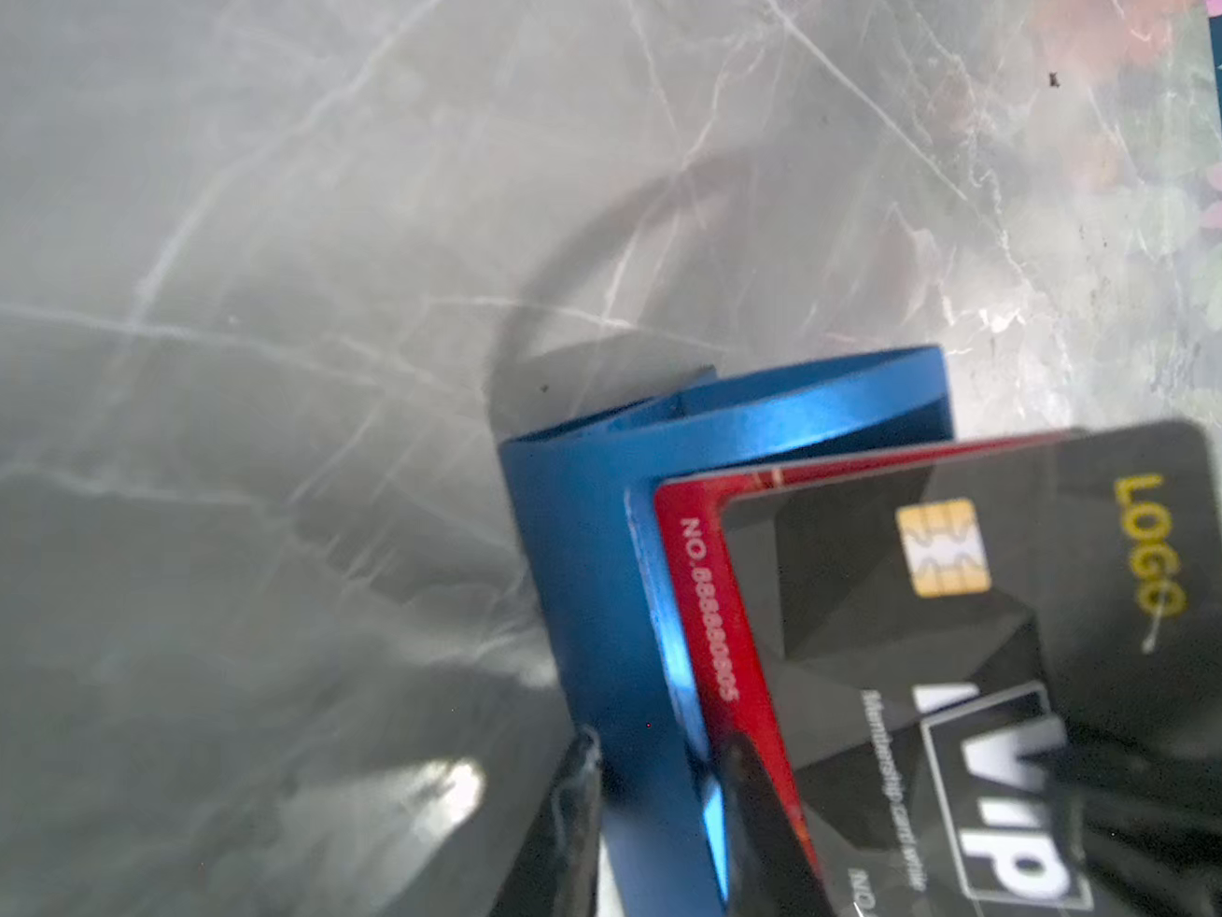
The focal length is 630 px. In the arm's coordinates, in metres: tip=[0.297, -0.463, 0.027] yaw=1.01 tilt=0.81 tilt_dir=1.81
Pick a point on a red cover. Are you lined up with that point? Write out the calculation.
Red cover: pixel (732, 670)
Where the gripper would land, going straight down: (637, 735)
Offset right in the image ≈ -0.003 m
Offset up in the image ≈ 0.017 m
Image right, in the arm's axes = (cos(yaw), sin(yaw)) = (cos(1.01), sin(1.01)) = (0.532, 0.847)
Image up, in the arm's axes = (-sin(yaw), cos(yaw)) = (-0.847, 0.532)
Move = offset right × image right + offset up × image up = -0.003 × (0.532, 0.847) + 0.017 × (-0.847, 0.532) = (-0.016, 0.007) m
Goal = tip + move = (0.297, -0.463) + (-0.016, 0.007) = (0.281, -0.456) m
Distance to move = √((-0.016)² + 0.007²) = 0.017 m
Lined up (within 0.02 m)? 0.017 < 0.02, so yes
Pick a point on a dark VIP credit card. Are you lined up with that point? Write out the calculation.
Dark VIP credit card: pixel (988, 607)
Where the gripper would land, going straight down: (637, 735)
Offset right in the image ≈ 0.015 m
Offset up in the image ≈ 0.026 m
Image right, in the arm's axes = (cos(yaw), sin(yaw)) = (cos(1.01), sin(1.01)) = (0.532, 0.847)
Image up, in the arm's axes = (-sin(yaw), cos(yaw)) = (-0.847, 0.532)
Move = offset right × image right + offset up × image up = 0.015 × (0.532, 0.847) + 0.026 × (-0.847, 0.532) = (-0.014, 0.027) m
Goal = tip + move = (0.297, -0.463) + (-0.014, 0.027) = (0.283, -0.436) m
Distance to move = √((-0.014)² + 0.027²) = 0.030 m
Lined up (within 0.02 m)? 0.030 ≥ 0.02, so no
